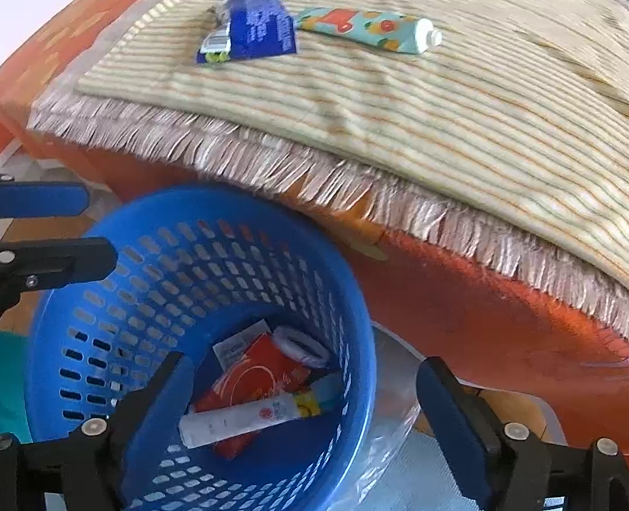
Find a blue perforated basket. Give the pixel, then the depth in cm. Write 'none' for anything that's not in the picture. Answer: x=81, y=322, 24.8 centimeters
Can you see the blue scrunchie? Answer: no
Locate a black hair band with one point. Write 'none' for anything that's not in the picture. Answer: none
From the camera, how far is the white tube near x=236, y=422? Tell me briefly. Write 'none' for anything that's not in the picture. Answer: It's 35.5 centimeters away.
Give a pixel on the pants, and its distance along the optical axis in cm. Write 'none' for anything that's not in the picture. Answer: none
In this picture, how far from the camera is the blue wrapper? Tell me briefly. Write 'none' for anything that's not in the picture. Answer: Depth: 19.5 centimeters.
